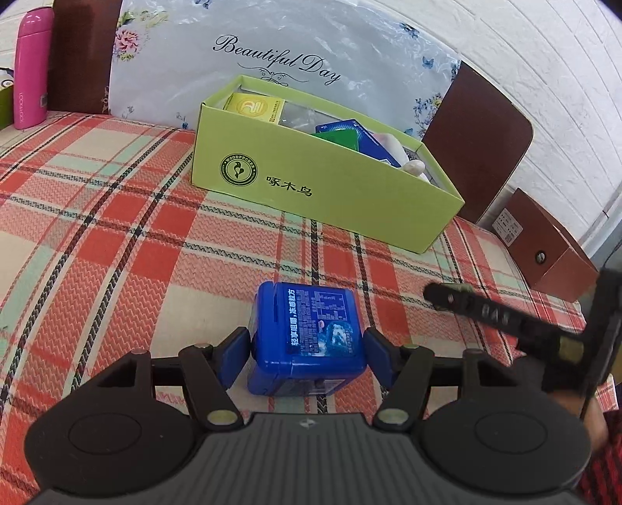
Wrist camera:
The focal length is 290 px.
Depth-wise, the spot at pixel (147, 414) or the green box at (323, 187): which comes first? It's the spot at pixel (147, 414).
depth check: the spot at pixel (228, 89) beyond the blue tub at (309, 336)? yes
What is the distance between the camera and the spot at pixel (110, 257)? That's 182 millimeters.
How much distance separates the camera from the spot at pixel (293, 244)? 262 millimeters from the camera.
